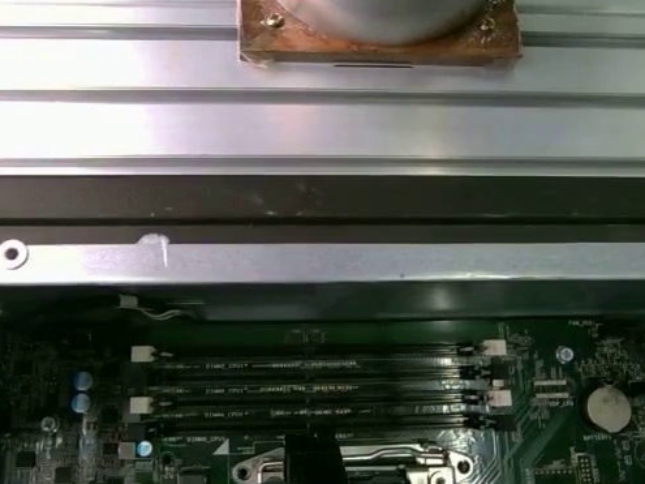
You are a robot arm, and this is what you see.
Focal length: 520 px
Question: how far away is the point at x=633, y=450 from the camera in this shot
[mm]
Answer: 236

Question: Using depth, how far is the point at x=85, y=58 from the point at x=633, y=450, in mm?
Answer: 332

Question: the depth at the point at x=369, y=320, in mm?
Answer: 233

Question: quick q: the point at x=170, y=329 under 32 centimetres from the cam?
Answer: yes

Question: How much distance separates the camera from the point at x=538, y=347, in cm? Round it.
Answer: 24

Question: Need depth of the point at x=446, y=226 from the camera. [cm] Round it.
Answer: 9

